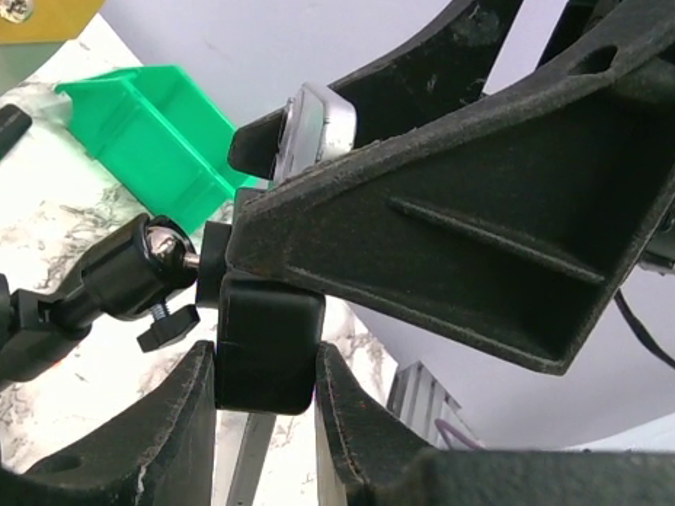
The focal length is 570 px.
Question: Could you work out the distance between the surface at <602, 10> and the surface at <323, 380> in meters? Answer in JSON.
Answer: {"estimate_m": 0.123}

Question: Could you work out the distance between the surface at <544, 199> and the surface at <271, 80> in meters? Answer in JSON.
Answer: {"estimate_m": 0.625}

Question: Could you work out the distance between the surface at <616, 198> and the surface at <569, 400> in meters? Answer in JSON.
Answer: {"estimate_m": 0.714}

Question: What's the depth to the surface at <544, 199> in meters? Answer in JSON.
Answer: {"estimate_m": 0.128}

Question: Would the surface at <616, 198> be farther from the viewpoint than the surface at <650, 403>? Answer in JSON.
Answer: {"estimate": false}

